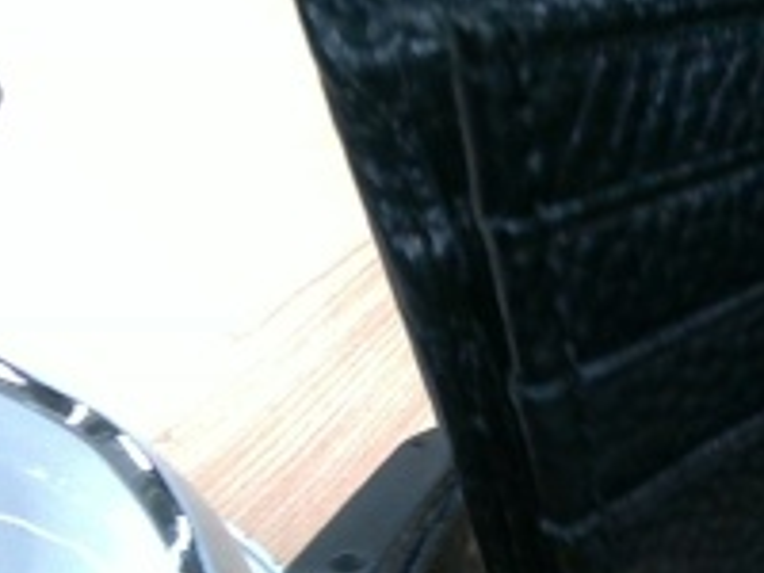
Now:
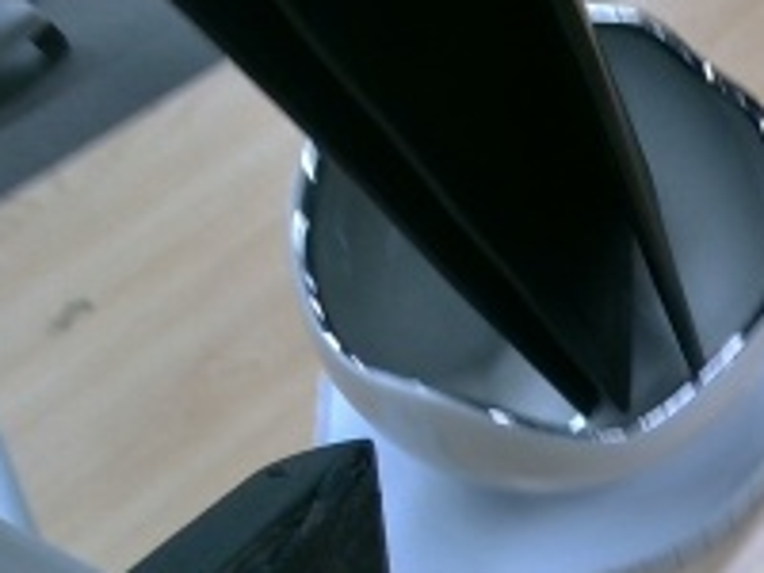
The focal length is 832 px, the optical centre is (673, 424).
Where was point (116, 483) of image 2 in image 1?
out of view
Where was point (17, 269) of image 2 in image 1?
out of view
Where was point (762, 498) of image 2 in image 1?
out of view
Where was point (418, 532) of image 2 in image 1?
out of view
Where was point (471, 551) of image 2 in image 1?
out of view
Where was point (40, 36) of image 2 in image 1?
out of view
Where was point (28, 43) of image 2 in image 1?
out of view
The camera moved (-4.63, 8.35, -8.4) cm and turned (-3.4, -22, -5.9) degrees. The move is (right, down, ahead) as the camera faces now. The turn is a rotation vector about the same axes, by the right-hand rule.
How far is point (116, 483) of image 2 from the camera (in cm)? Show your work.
In image 1: out of view, so can't triangulate
Depth ≈ 29.3 cm
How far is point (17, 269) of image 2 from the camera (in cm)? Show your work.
In image 1: out of view, so can't triangulate
Depth ≈ 35.7 cm
